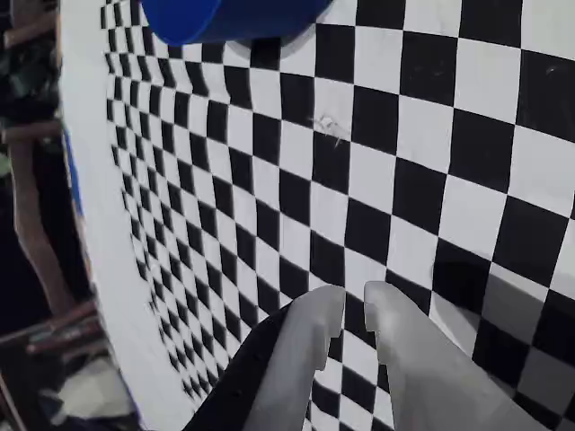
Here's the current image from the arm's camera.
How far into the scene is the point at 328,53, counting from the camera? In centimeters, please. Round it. 17 cm
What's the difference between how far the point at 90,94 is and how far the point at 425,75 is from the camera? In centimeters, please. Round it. 27 cm
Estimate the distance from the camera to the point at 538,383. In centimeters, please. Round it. 13 cm
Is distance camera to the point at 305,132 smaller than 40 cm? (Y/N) Y
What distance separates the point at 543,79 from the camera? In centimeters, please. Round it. 11 cm
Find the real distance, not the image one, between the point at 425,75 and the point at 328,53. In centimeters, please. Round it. 4 cm
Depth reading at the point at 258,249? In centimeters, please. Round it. 24 cm
